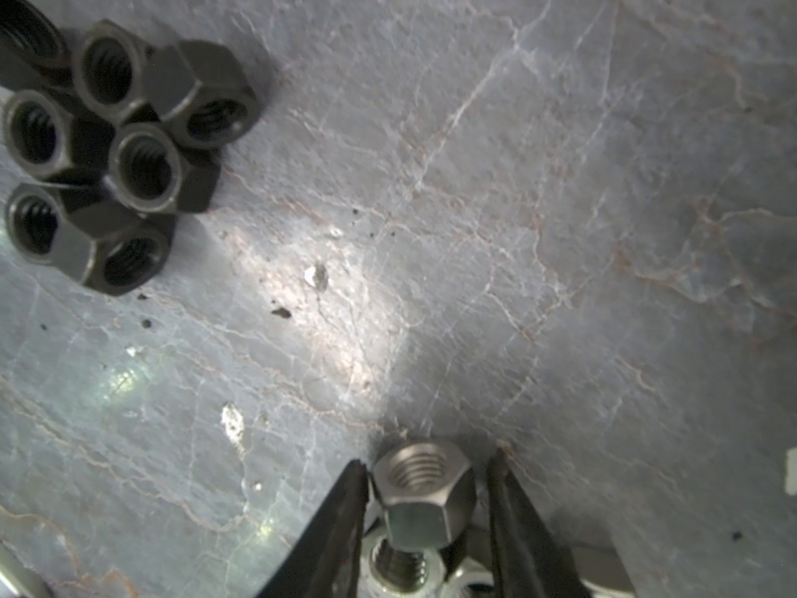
What's the tool-frame vertical offset between the gripper's line and the silver nut @ <396, 572>? Report lengths in centimetres.
down: 1.8cm
Determine the left-right offset of the silver nut @ <396, 572> from the fingertips. Report lengths in centimetres.
left: 0.6cm
